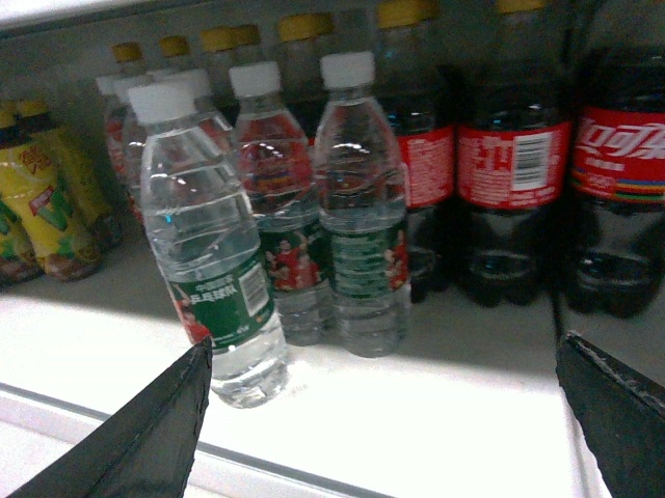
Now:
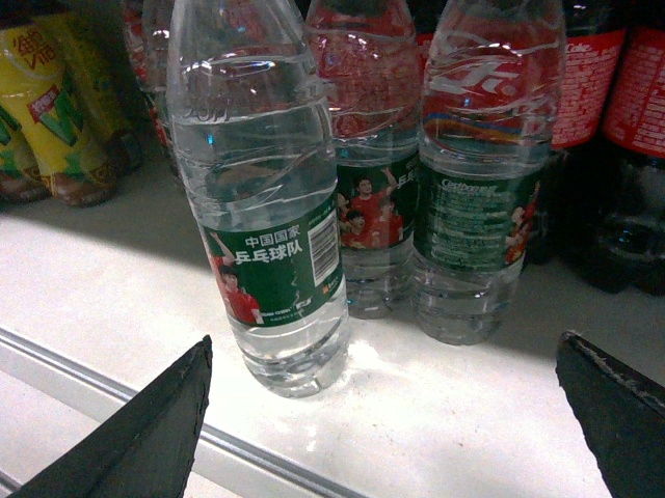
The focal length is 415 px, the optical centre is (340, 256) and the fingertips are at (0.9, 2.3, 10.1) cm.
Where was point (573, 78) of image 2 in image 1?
[420, 159]
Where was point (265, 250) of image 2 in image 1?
[210, 293]
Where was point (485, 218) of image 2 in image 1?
[366, 259]
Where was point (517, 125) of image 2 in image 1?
[375, 195]
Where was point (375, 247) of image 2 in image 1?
[300, 288]
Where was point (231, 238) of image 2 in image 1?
[186, 286]
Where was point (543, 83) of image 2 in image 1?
[386, 168]
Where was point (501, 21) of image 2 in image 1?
[352, 131]
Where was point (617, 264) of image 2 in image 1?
[489, 284]
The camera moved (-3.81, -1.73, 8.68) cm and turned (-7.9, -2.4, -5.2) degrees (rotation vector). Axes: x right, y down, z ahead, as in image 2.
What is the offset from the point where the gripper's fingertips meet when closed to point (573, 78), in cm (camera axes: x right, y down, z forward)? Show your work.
Same point in image 1: (420, 159)
Lens distortion: small
With the camera's turn undone = (420, 159) rotated by (7.9, 2.4, 5.2) degrees = (454, 104)
Disparity in x = 454 − 573 = -119 px
Pixels from centre = 454 − 340 = 114 px
Depth = (focal length × move right − pixels from centre × move ahead) / disparity = (415 × (-3.81) − 114 × 8.68) / (-119) = (-1581.15 − 989.52) / (-119) = -2570.67 / (-119) = 21.6 cm
Right of the camera ≈ 12.2 cm
Down from the camera ≈ -9.4 cm
From the fingertips = (right, down, depth) − fingertips = (12.2, -9.4, 21.6) − (0.9, 2.3, 10.1) = (11.3, -11.7, 11.5) cm
Would the fingertips close on that exact spot? no
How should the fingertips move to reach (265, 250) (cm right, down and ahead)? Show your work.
Same point in image 1: (210, 293)
Lens distortion: small
With the camera's turn undone = (210, 293) rotated by (7.9, 2.4, 5.2) degrees = (229, 225)
Disparity in x = 229 − 265 = -36 px
Pixels from centre = 229 − 340 = -111 px
Depth = (focal length × move right − pixels from centre × move ahead) / disparity = (415 × (-3.81) − (-111) × 8.68) / (-36) = (-1581.15 − (-963.48)) / (-36) = -617.67 / (-36) = 17.2 cm
Right of the camera = (x − centre x) × depth / focal length = (265 − 340) × 17.2 / 415 = -3.1 cm
Down from the camera = (y − centre y) × depth / focal length = (250 − 256) × 17.2 / 415 = -0.2 cm
From the fingertips = (right, down, depth) − fingertips = (-3.1, -0.2, 17.2) − (0.9, 2.3, 10.1) = (-4.0, -2.5, 7.1) cm
Would the fingertips close on that exact spot? no
